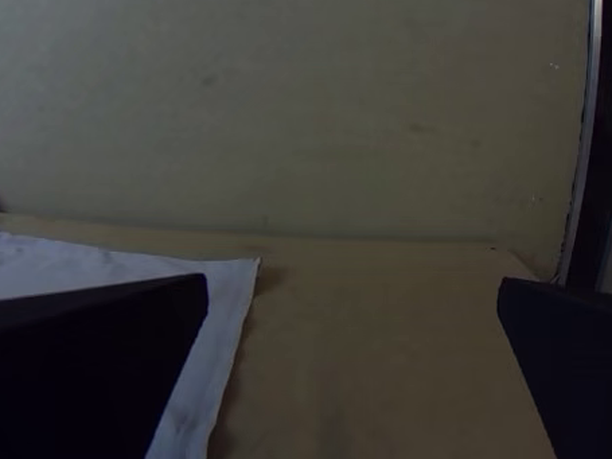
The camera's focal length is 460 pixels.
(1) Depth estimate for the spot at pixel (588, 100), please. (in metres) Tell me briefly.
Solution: Looking through the camera, the spot at pixel (588, 100) is about 0.51 metres away.
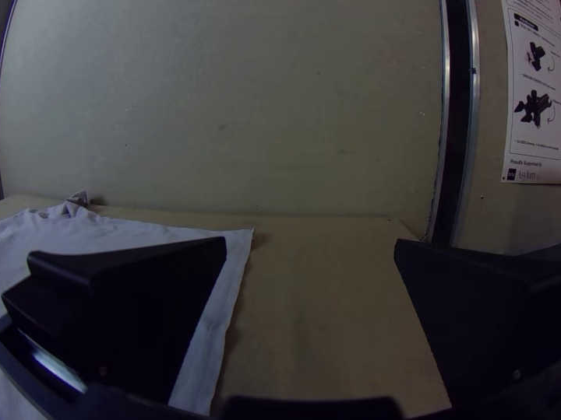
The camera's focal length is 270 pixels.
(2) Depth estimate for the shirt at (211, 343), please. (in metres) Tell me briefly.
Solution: Looking through the camera, the shirt at (211, 343) is about 0.23 metres away.
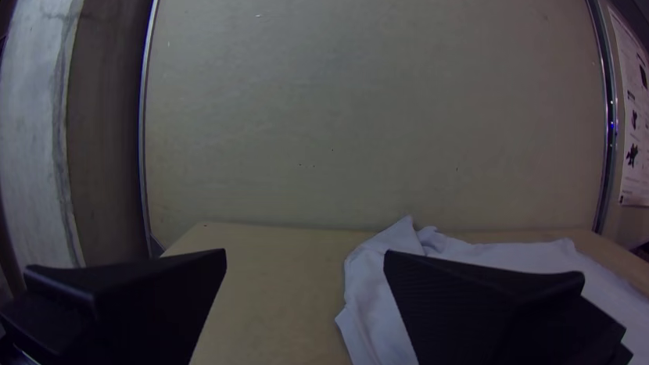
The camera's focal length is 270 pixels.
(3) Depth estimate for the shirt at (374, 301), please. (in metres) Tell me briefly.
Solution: Looking through the camera, the shirt at (374, 301) is about 0.30 metres away.
